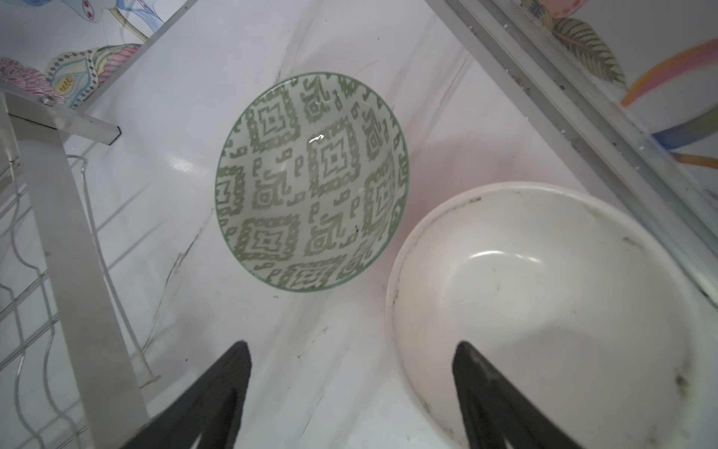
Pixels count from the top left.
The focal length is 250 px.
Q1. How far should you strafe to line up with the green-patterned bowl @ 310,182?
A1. left: 1.3 in

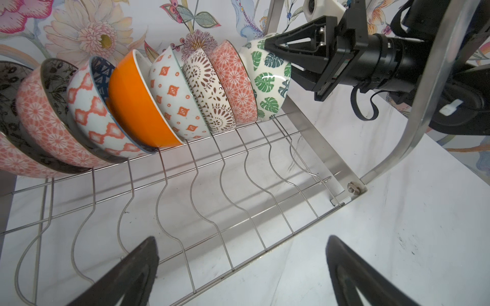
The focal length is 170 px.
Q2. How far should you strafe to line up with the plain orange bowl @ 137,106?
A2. left: 4.0 in

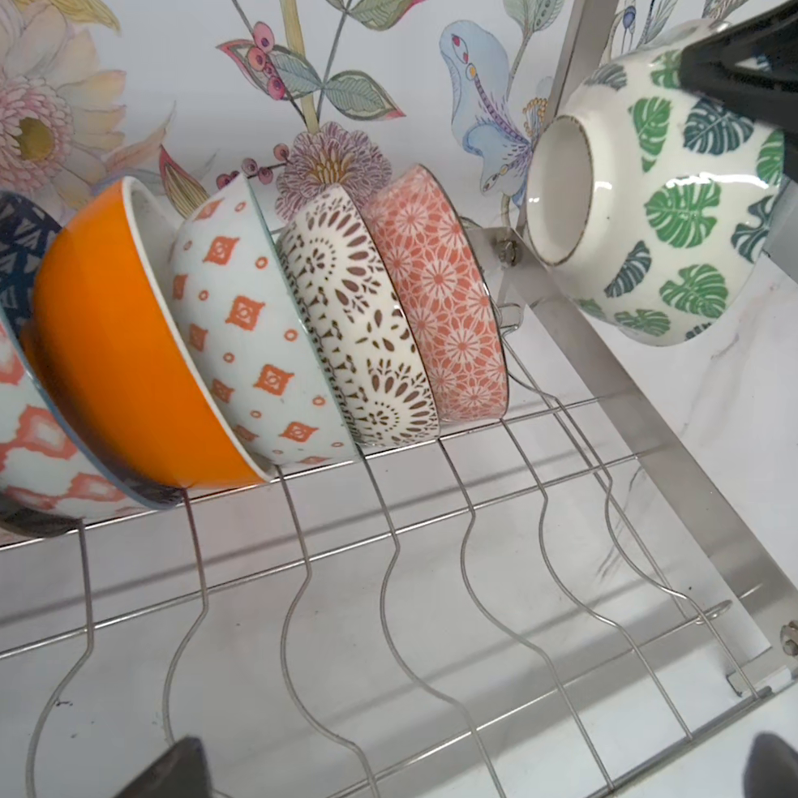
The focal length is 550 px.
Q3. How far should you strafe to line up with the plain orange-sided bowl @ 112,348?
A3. left: 4.4 in

